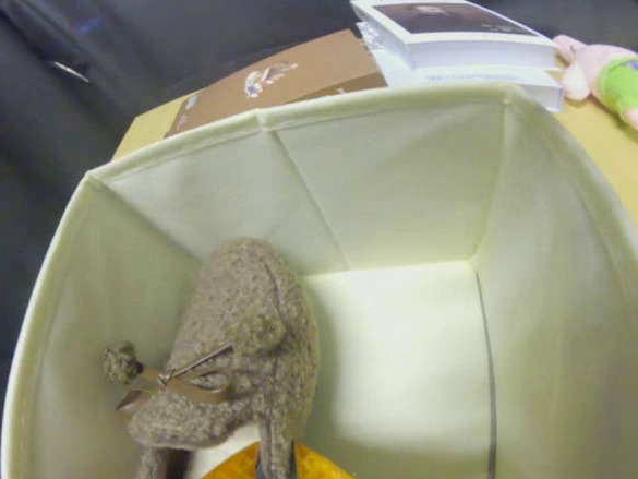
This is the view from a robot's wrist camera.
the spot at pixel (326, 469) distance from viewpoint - 10 centimetres.
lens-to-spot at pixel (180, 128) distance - 41 centimetres.
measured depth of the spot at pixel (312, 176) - 16 centimetres.
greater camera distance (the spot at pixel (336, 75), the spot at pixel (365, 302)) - The spot at pixel (336, 75).
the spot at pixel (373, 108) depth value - 13 centimetres.
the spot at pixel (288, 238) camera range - 21 centimetres.
